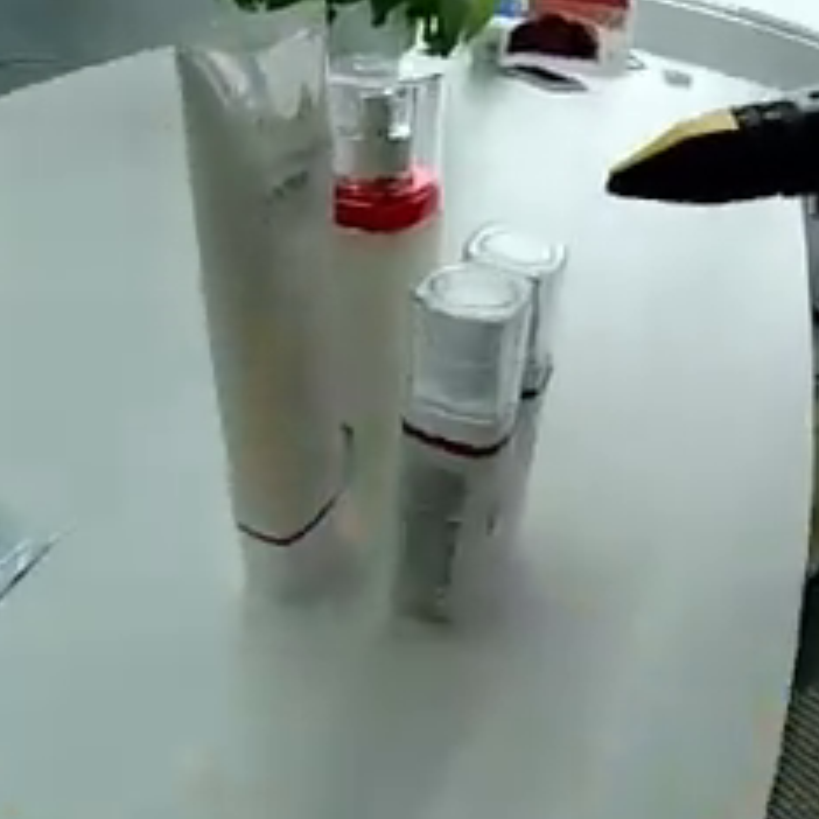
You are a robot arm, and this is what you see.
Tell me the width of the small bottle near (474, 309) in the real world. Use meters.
0.028

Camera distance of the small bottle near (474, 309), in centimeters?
17.3

